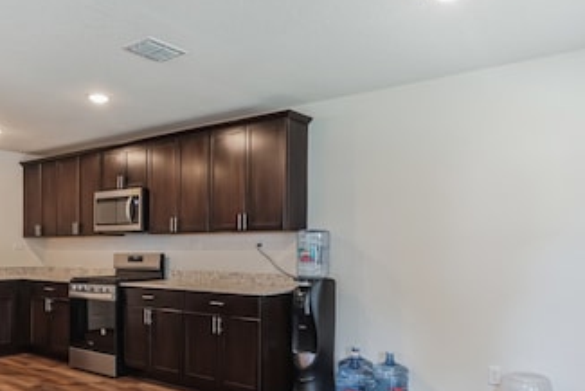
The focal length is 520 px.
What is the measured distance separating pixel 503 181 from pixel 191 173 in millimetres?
2652

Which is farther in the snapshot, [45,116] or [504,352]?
[45,116]

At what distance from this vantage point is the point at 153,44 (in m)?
3.16

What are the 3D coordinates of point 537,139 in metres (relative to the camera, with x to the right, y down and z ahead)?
(1.58, -0.34, 3.57)

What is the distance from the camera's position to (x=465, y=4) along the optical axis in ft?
9.14

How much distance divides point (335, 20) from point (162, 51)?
42.6 inches

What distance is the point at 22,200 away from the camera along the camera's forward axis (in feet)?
21.4

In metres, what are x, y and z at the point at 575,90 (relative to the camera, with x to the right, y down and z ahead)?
(1.74, -0.63, 3.46)

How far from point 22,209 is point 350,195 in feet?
14.8

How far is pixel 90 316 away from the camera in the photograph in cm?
507

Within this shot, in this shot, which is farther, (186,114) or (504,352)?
(186,114)

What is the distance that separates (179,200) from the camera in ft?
16.2

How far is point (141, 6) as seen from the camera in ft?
8.85

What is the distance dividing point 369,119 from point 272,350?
1.97 m

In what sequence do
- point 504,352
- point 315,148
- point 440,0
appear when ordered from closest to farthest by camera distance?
point 440,0
point 504,352
point 315,148

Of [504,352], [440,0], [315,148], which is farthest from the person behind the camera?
[315,148]

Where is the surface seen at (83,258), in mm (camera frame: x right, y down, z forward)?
(-2571, 783, 6220)

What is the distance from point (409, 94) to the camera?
13.3 feet

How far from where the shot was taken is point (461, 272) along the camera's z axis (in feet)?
12.2

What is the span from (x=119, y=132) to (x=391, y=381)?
3654mm

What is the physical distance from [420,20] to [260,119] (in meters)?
1.78

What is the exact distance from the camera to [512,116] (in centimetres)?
366

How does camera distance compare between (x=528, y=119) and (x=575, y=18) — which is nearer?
(x=575, y=18)
